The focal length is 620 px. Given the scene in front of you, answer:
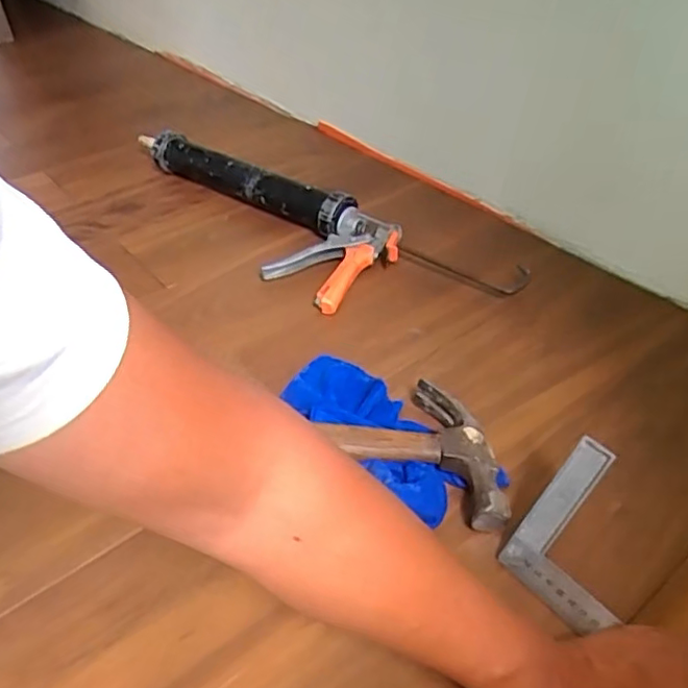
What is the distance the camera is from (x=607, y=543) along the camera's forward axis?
1.661ft

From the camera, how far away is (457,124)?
1085 millimetres

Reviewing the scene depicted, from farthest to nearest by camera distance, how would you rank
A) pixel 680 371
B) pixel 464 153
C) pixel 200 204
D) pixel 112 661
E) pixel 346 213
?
pixel 464 153
pixel 200 204
pixel 346 213
pixel 680 371
pixel 112 661

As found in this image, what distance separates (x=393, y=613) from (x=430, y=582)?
26 mm

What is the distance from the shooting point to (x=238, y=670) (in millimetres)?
437

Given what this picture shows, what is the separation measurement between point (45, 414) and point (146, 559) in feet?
1.05

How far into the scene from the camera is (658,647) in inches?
15.18

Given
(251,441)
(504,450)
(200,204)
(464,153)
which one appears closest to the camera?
(251,441)

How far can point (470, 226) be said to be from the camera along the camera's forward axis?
873 mm

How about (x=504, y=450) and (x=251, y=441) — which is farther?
(x=504, y=450)

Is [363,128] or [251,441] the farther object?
[363,128]

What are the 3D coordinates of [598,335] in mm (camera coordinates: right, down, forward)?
(280, -10, 681)

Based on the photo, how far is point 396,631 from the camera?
1.119 feet

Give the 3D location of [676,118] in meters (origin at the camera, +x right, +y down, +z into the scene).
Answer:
(0.512, -0.348, 0.955)

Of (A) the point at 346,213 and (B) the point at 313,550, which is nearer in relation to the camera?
(B) the point at 313,550

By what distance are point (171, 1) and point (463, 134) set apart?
615mm

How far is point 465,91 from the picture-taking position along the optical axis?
96.2 centimetres

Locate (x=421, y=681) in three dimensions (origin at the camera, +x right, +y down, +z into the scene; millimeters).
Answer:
(54, 233, 428)

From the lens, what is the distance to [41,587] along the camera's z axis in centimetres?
48.9

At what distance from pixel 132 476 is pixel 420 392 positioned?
15.27 inches

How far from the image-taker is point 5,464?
0.24 meters

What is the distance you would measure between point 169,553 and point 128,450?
0.973ft

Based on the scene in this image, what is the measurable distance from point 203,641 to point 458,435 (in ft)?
0.87
